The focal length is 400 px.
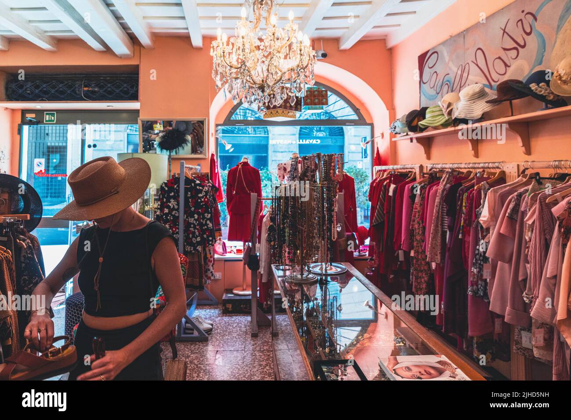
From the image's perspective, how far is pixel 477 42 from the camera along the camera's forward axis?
350 cm

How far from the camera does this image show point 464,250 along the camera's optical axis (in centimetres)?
298

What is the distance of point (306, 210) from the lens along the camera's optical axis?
2.68 metres

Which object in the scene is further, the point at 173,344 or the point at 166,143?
the point at 166,143

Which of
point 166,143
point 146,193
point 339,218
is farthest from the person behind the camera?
point 166,143

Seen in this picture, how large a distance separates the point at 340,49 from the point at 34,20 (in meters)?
3.58

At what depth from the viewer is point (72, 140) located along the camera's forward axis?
18.5 feet

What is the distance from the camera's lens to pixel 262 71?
3.24 meters

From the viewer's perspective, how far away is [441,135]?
409 cm

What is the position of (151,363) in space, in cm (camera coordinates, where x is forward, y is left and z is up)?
(157, 53, -60)

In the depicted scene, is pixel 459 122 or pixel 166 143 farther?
pixel 166 143

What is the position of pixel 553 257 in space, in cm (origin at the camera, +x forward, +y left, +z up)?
(208, -140, -25)

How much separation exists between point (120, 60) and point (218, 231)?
102 inches

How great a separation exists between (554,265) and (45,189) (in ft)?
19.6

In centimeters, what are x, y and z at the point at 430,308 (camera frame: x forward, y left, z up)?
(356, -129, -87)

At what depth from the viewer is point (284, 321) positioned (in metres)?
2.38

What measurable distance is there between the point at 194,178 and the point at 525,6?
129 inches

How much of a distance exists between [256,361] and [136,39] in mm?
4129

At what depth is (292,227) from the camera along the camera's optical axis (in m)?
2.80

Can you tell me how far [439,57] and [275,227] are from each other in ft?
8.48

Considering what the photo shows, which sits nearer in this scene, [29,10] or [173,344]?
[173,344]

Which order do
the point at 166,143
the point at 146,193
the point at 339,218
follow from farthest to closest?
the point at 166,143, the point at 146,193, the point at 339,218

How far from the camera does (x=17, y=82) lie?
5340 mm
